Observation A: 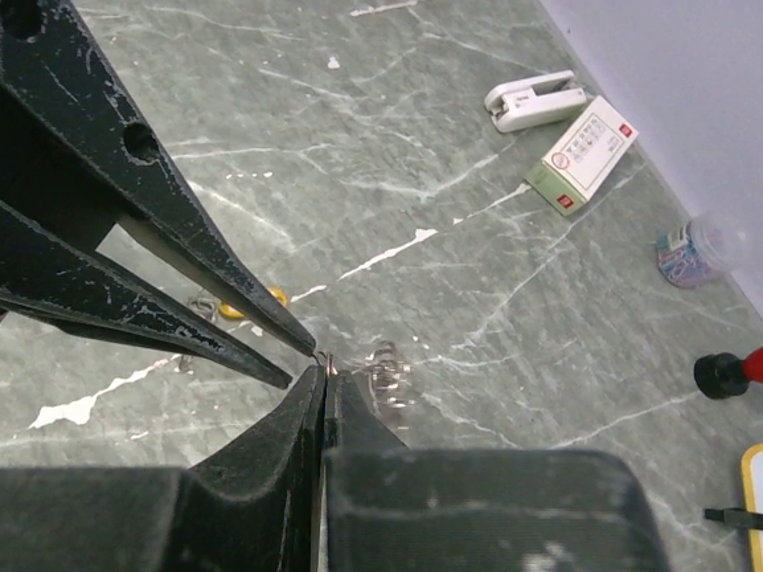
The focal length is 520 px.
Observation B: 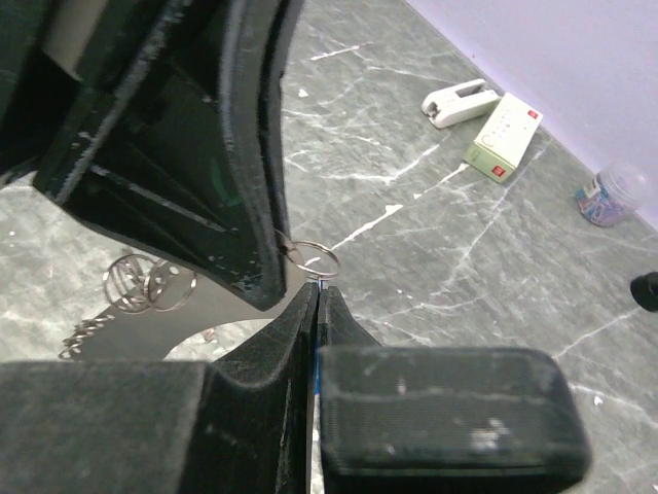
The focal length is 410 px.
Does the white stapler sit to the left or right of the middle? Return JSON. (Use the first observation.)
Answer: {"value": "right"}
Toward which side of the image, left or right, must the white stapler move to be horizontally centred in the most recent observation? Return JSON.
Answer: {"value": "left"}
